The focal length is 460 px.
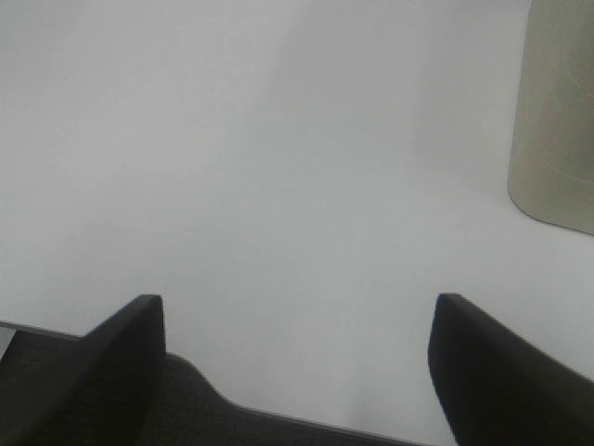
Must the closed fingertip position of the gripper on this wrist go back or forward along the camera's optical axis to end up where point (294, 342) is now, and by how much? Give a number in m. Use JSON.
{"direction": "forward", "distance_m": 0.218}

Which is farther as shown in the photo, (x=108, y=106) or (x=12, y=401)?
(x=108, y=106)

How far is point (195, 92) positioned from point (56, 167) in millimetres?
151

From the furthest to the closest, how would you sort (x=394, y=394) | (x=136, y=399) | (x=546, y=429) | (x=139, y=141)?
(x=139, y=141) → (x=394, y=394) → (x=136, y=399) → (x=546, y=429)

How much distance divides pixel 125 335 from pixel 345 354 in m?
0.262

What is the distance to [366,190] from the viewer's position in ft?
1.356

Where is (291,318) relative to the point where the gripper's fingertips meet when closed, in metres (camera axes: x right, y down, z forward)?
(-0.004, 0.052, 0.228)

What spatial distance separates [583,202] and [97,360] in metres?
0.375

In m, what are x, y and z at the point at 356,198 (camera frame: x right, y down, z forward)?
(0.053, -0.008, 0.409)

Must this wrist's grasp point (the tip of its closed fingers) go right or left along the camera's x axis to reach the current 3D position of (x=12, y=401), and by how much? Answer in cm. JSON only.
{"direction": "left", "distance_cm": 4.4}

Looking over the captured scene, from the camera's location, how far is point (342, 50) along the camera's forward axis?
521 millimetres

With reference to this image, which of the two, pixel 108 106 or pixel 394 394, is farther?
pixel 108 106

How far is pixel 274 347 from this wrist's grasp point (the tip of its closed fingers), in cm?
22.8

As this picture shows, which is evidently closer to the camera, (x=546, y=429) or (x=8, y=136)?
(x=546, y=429)

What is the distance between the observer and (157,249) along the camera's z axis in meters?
0.379

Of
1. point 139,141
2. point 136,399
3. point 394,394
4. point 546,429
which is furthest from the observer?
point 139,141

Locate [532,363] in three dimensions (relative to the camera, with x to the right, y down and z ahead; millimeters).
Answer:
(42, 28, 85)

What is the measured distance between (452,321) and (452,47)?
485mm

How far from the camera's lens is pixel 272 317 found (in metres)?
0.349

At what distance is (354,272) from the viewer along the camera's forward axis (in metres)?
0.369

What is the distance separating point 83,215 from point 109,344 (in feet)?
1.114

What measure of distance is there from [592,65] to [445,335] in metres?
0.237

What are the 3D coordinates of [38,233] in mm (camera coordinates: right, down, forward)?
(-213, 22, 386)

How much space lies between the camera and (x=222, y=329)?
34.4 cm

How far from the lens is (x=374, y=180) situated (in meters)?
0.420

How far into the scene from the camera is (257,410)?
12.40 inches

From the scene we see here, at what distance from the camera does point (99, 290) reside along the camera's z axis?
1.180 ft
